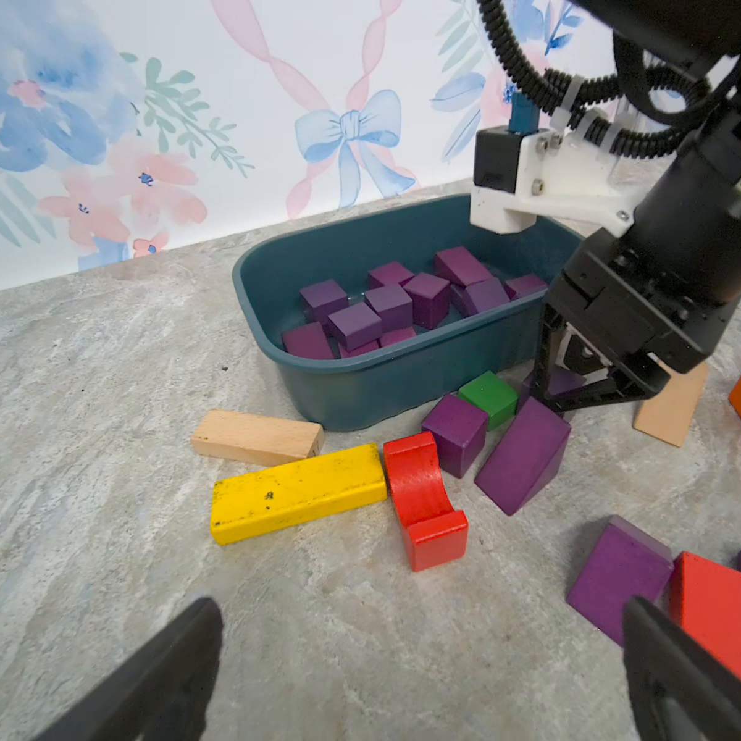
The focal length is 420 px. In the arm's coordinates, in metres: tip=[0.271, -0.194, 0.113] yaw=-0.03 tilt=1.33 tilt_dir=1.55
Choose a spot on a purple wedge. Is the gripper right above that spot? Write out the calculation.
Purple wedge: pixel (522, 456)
Spot straight below the gripper: (430, 726)
Offset right in the image ≈ 0.052 m
Offset up in the image ≈ 0.106 m
Image right, in the arm's axes = (cos(yaw), sin(yaw)) = (cos(-0.03), sin(-0.03)) = (1.000, -0.030)
Image up, in the arm's axes = (-sin(yaw), cos(yaw)) = (0.030, 1.000)
Move = offset right × image right + offset up × image up = 0.052 × (1.000, -0.030) + 0.106 × (0.030, 1.000) = (0.055, 0.104) m
Goal = tip + move = (0.271, -0.194) + (0.055, 0.104) = (0.326, -0.090) m
Length of the move = √(0.055² + 0.104²) = 0.118 m
Lined up (within 0.02 m)? 0.118 ≥ 0.02, so no
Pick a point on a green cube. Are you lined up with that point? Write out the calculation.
Green cube: pixel (491, 397)
Spot straight below the gripper: (430, 726)
Offset right in the image ≈ 0.041 m
Offset up in the image ≈ 0.154 m
Image right, in the arm's axes = (cos(yaw), sin(yaw)) = (cos(-0.03), sin(-0.03)) = (1.000, -0.030)
Image up, in the arm's axes = (-sin(yaw), cos(yaw)) = (0.030, 1.000)
Move = offset right × image right + offset up × image up = 0.041 × (1.000, -0.030) + 0.154 × (0.030, 1.000) = (0.046, 0.153) m
Goal = tip + move = (0.271, -0.194) + (0.046, 0.153) = (0.317, -0.041) m
Length of the move = √(0.046² + 0.153²) = 0.160 m
Lined up (within 0.02 m)? 0.160 ≥ 0.02, so no
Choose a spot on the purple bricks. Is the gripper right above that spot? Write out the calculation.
Purple bricks: pixel (389, 301)
Spot straight below the gripper: (430, 726)
Offset right in the image ≈ -0.027 m
Offset up in the image ≈ 0.232 m
Image right, in the arm's axes = (cos(yaw), sin(yaw)) = (cos(-0.03), sin(-0.03)) = (1.000, -0.030)
Image up, in the arm's axes = (-sin(yaw), cos(yaw)) = (0.030, 1.000)
Move = offset right × image right + offset up × image up = -0.027 × (1.000, -0.030) + 0.232 × (0.030, 1.000) = (-0.020, 0.233) m
Goal = tip + move = (0.271, -0.194) + (-0.020, 0.233) = (0.251, 0.039) m
Length of the move = √((-0.020)² + 0.233²) = 0.234 m
Lined up (within 0.02 m)? 0.234 ≥ 0.02, so no
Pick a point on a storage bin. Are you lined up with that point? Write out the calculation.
Storage bin: pixel (353, 392)
Spot straight below the gripper: (430, 726)
Offset right in the image ≈ -0.041 m
Offset up in the image ≈ 0.132 m
Image right, in the arm's axes = (cos(yaw), sin(yaw)) = (cos(-0.03), sin(-0.03)) = (1.000, -0.030)
Image up, in the arm's axes = (-sin(yaw), cos(yaw)) = (0.030, 1.000)
Move = offset right × image right + offset up × image up = -0.041 × (1.000, -0.030) + 0.132 × (0.030, 1.000) = (-0.037, 0.133) m
Goal = tip + move = (0.271, -0.194) + (-0.037, 0.133) = (0.234, -0.061) m
Length of the move = √((-0.037)² + 0.133²) = 0.138 m
Lined up (within 0.02 m)? 0.138 ≥ 0.02, so no
